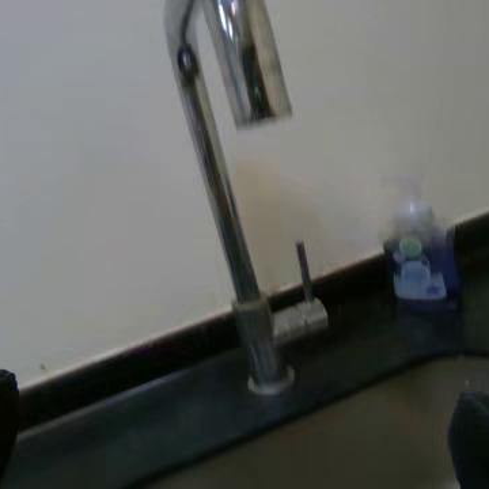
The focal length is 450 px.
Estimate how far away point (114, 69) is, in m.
0.452
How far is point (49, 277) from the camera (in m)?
0.473
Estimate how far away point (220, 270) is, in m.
0.528
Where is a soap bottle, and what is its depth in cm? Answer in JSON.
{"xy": [419, 246], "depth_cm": 49.0}
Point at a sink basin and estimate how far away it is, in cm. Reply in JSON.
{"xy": [370, 442], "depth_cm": 37.4}
